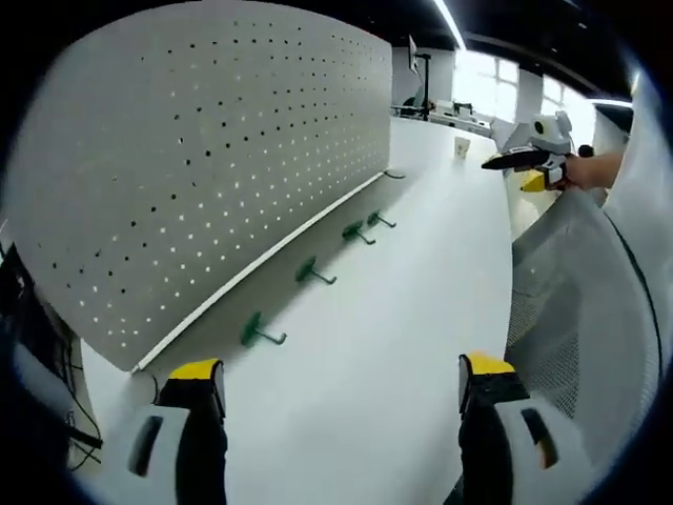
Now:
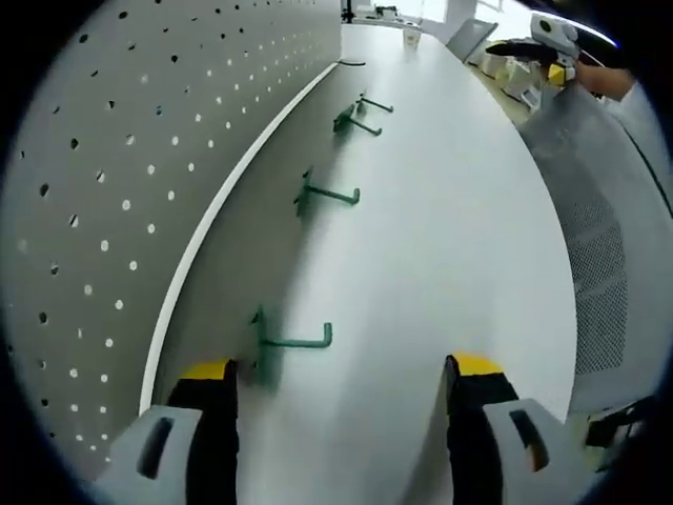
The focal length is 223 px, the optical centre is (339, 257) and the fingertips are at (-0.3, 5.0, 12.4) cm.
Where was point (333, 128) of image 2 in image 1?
[342, 236]
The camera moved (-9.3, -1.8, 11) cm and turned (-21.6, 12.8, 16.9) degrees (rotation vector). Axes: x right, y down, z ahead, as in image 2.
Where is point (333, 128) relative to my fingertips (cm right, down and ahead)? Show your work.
Match in image 1: (342, 236)
Lens distortion: noticeable, but triangulation still works here
Without the rotation = (342, 236) rotated by (21.6, -12.8, -16.9) degrees = (268, 151)
Shift in x = 268 - 333 = -65 px
Pixels from centre = 268 - 339 = -71 px
Depth = (focal length · move right - pixels from centre · move ahead) / shift = (223 · (-9.3) - (-71) · 11) / (-65) = (-2073.9 - (-781)) / (-65) = -1292.9 / (-65) = 19.9 cm
Right of the camera ≈ -0.6 cm
Down from the camera ≈ -13.1 cm
Offset = (right, down, depth) - fingertips = (-0.6, -13.1, 19.9) - (-0.3, 5.0, 12.4) = (-0.3, -18.1, 7.5) cm
Is that point where the fingertips would close? no
